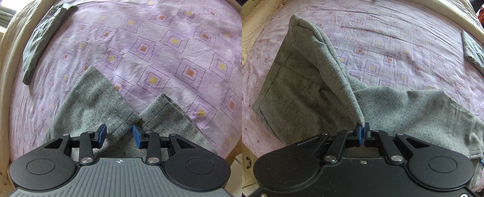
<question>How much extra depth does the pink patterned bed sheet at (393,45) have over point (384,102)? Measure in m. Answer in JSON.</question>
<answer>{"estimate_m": 0.080}</answer>
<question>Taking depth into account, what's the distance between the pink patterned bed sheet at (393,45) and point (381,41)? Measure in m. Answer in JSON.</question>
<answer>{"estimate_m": 0.036}</answer>
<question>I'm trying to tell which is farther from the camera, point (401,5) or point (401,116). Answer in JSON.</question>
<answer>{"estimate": "point (401,5)"}</answer>
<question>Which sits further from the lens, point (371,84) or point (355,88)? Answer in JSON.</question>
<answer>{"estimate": "point (371,84)"}</answer>
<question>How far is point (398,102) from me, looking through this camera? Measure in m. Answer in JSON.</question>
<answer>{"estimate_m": 0.213}</answer>
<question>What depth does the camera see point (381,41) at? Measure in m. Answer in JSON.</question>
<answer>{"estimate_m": 0.293}</answer>
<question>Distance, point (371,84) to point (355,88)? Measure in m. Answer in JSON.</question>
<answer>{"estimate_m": 0.050}</answer>
